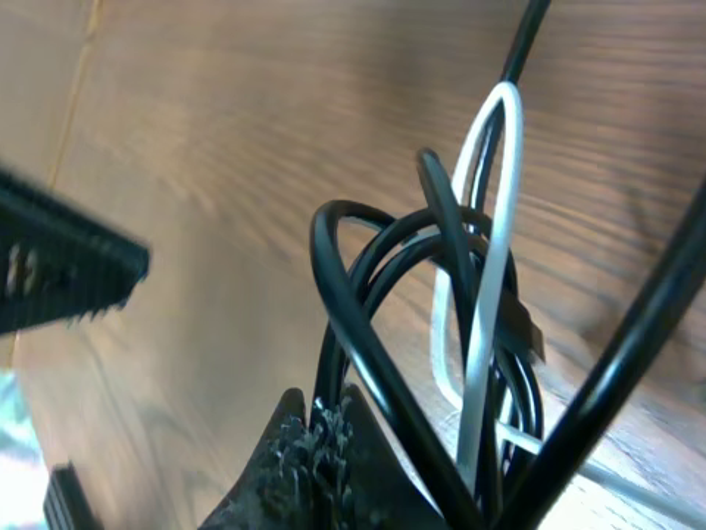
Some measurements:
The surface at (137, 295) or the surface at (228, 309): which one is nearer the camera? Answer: The surface at (228, 309)
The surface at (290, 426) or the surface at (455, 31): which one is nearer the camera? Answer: The surface at (290, 426)
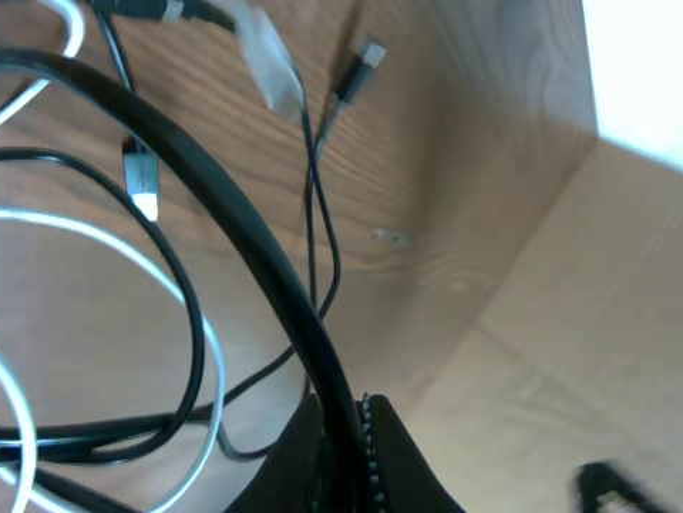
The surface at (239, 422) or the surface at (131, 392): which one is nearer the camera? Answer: The surface at (131, 392)
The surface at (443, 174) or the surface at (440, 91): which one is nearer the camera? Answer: The surface at (440, 91)
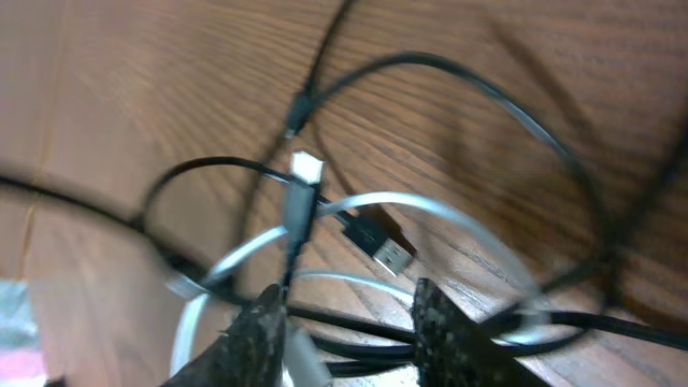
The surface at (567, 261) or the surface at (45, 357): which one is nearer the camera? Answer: The surface at (567, 261)
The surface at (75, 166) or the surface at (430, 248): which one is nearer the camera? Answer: The surface at (430, 248)
